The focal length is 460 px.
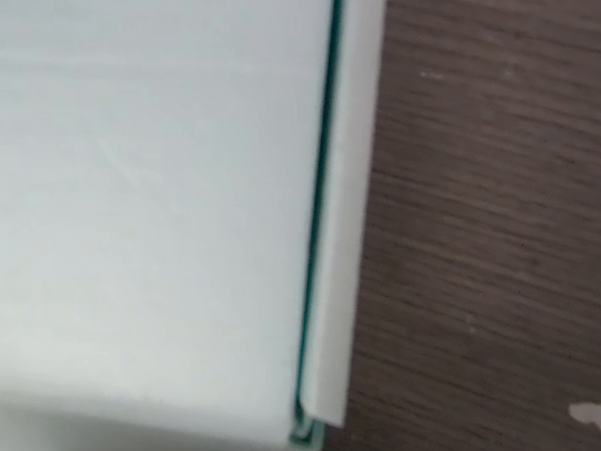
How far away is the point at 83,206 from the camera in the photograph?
62mm

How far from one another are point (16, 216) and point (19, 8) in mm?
31

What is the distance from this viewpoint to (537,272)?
0.108 meters

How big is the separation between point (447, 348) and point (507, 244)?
2.5cm

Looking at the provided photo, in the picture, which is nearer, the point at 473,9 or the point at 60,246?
the point at 60,246

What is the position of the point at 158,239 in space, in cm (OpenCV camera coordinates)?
(-2.0, 0.2, 6.2)

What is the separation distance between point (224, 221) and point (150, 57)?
0.082ft

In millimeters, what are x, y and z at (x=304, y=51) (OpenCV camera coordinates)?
(0, -24, 68)

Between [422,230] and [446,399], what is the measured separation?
3.6cm

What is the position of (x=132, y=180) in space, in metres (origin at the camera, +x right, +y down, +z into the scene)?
(-0.024, -0.006, 0.063)

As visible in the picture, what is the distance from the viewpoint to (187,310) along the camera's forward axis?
63mm

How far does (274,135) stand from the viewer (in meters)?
0.066

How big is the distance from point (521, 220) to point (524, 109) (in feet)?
0.076

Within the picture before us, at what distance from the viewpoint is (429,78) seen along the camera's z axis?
0.110m

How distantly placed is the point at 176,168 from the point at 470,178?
71mm

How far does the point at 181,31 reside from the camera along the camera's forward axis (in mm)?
66

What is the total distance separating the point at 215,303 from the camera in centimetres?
6.3

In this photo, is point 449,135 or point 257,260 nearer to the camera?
point 257,260

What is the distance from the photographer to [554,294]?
0.354ft

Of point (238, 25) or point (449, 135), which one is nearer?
point (238, 25)

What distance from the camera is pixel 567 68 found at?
110 mm
